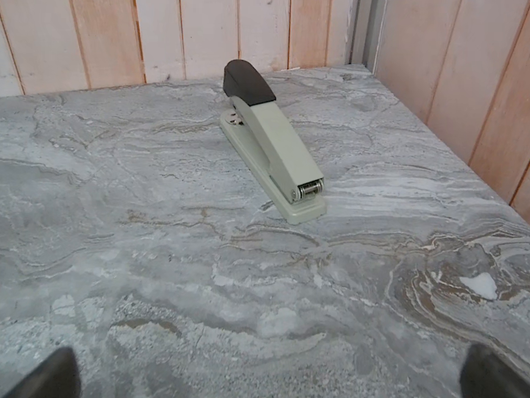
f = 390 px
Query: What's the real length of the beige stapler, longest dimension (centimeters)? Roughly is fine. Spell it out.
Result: Fifteen centimetres
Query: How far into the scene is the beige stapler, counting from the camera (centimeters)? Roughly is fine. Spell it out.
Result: Thirty-two centimetres
